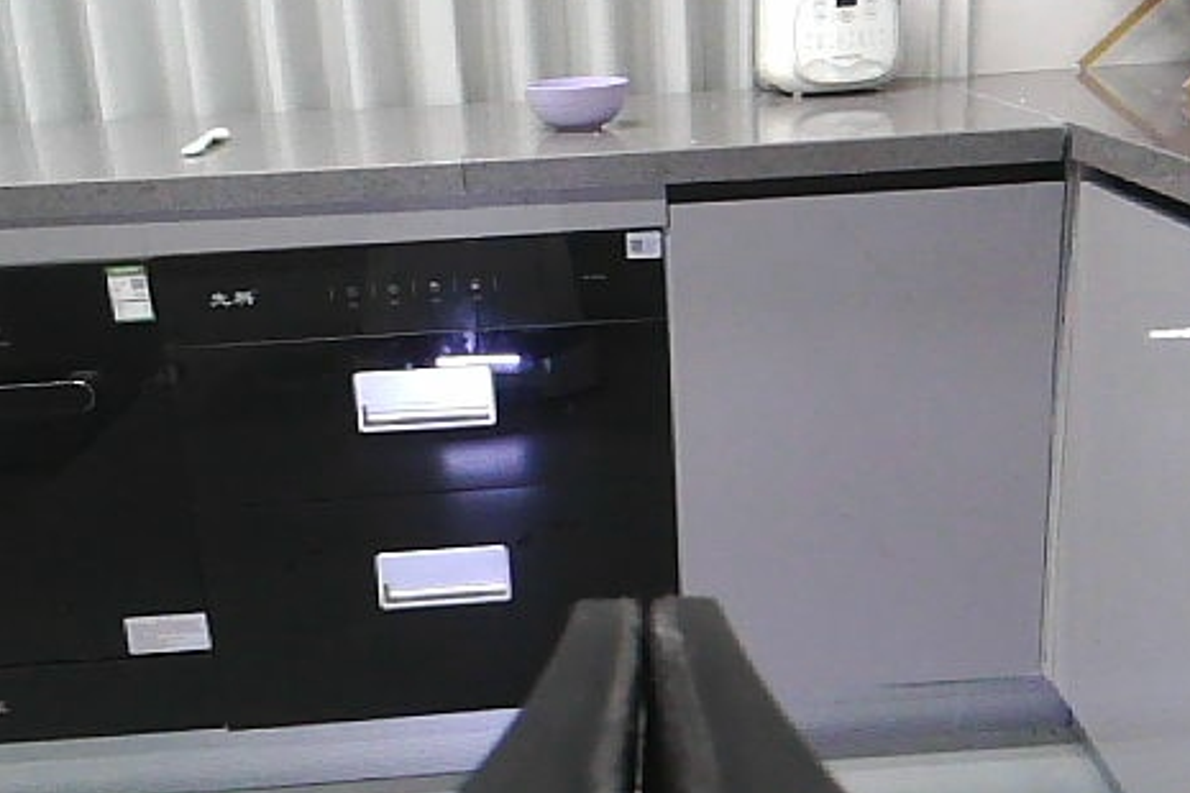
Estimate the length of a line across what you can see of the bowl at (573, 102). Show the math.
Actual size ≈ 11.4 cm
Opposite edges: (531, 102), (623, 102)
Apparent size = 623 − 531 = 92 px
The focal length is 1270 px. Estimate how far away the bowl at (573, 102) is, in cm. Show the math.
Distance from the camera = focal length × actual size / apparent size = 1270 × 11.4 / 92 = 157.4 cm
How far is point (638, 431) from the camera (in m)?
1.53
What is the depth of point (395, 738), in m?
1.65
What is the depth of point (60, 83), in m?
2.00
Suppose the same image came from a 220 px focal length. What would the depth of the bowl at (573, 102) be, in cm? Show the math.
Distance from the camera = focal length × actual size / apparent size = 220 × 11.4 / 92 = 27.3 cm
